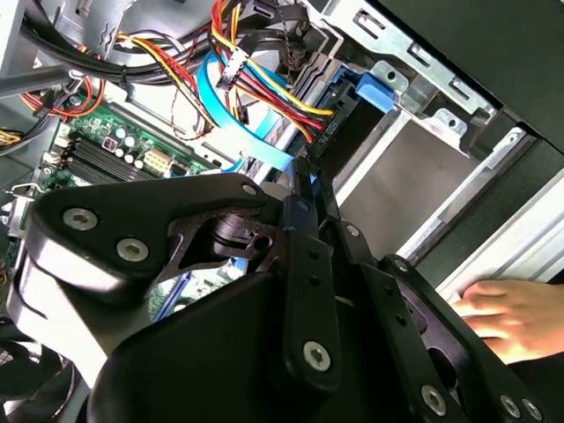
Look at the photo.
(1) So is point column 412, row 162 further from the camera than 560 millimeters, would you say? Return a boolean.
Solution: false
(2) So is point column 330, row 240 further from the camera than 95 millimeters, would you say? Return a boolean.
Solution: true
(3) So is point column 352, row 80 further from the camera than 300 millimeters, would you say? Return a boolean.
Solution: false
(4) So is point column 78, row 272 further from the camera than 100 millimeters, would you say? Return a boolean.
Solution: false
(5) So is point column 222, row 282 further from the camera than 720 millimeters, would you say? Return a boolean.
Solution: false
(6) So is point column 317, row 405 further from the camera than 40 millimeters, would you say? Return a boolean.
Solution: true
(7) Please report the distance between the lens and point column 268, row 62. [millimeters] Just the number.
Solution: 284
